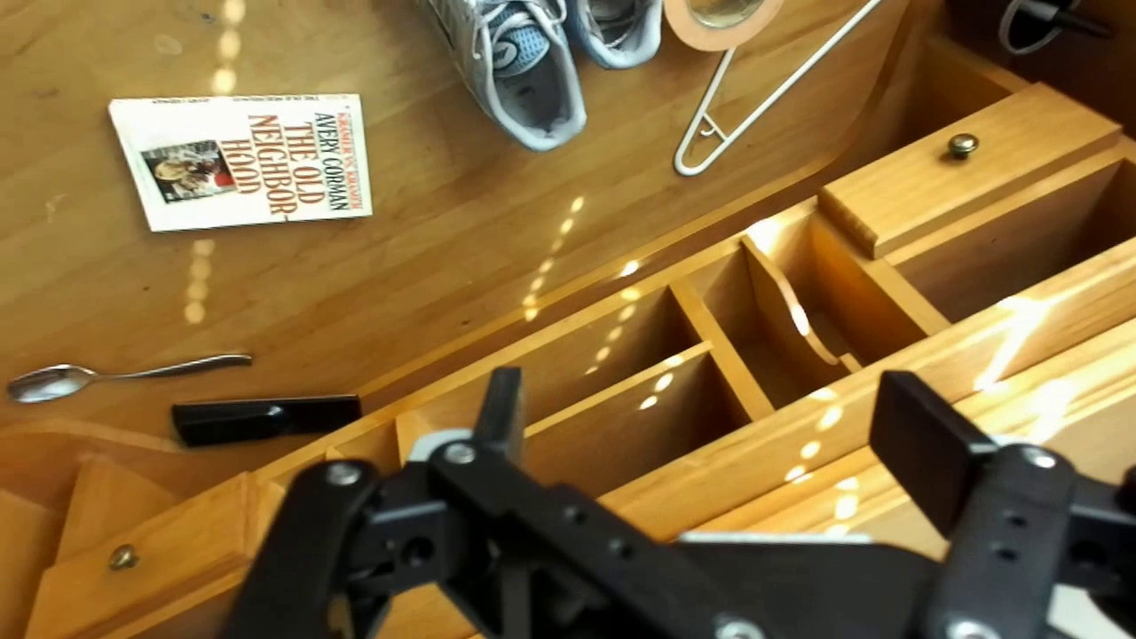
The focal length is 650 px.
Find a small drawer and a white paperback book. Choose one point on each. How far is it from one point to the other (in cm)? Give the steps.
Small drawer: pixel (917, 189), depth ≈ 52.9 cm
White paperback book: pixel (242, 158), depth ≈ 53.4 cm
Offset across the image ≈ 55.1 cm
Depth offset = 53.4 - 52.9 = 0.5 cm
Distance = √(offset across the image² + depth offset²) = √(55.1² + 0.5²) = 55.1 cm
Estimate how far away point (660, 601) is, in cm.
7.3
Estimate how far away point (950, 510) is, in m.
0.128
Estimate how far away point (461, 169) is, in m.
0.625
